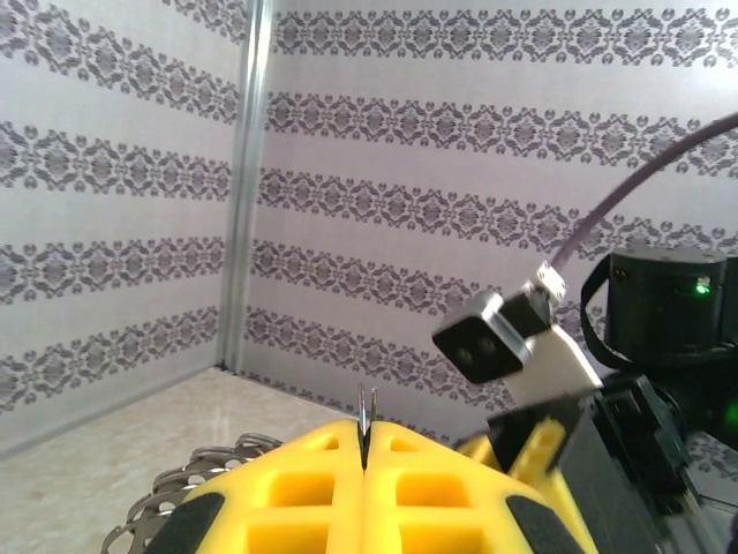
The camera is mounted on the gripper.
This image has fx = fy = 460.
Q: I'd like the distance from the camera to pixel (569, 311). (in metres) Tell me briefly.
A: The distance between the lens and pixel (569, 311) is 0.674 metres.
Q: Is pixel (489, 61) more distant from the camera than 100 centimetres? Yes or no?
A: No.
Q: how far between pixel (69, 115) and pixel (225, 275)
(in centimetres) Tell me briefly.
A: In the real scene, pixel (69, 115) and pixel (225, 275) are separated by 38.9 centimetres, point to point.
